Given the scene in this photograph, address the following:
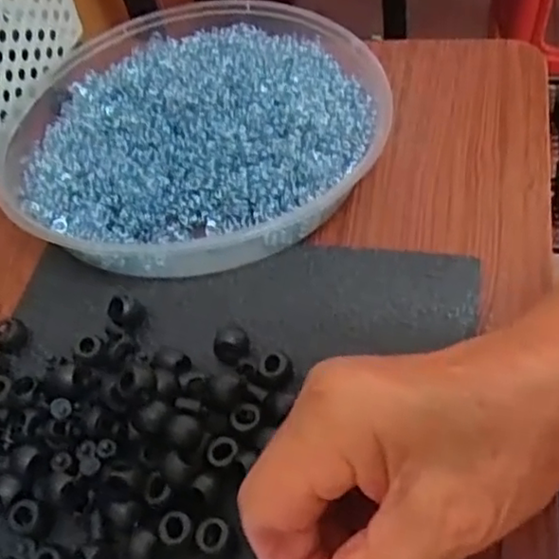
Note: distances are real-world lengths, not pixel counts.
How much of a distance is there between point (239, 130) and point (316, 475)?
25.7 centimetres

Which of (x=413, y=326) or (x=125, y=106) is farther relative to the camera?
(x=125, y=106)

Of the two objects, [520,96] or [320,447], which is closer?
[320,447]

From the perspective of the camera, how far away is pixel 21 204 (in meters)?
0.385

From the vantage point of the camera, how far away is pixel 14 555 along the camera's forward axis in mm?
280

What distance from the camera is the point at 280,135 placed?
38.6 cm

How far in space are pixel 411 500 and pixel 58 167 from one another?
0.993 ft

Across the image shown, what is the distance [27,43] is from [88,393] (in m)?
0.279

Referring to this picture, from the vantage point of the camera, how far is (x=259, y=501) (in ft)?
0.601

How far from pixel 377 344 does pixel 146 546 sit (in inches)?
5.40

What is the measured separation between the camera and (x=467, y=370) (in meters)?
0.182

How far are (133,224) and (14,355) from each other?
0.094 meters

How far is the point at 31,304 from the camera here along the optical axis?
1.213ft

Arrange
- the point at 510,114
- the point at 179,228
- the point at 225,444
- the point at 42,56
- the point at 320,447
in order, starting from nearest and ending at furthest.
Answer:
the point at 320,447, the point at 225,444, the point at 179,228, the point at 510,114, the point at 42,56

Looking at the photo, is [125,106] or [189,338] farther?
[125,106]

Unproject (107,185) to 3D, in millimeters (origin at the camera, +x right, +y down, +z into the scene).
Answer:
(-97, -53, 382)

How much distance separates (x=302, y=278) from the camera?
13.96 inches

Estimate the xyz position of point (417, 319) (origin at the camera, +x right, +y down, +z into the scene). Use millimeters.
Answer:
(68, 20, 324)

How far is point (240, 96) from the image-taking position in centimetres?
39.6

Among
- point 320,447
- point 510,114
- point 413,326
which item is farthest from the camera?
point 510,114

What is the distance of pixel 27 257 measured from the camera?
39.3 cm

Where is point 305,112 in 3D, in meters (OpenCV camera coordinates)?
(0.015, -0.097, 0.386)

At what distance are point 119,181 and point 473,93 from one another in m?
0.231
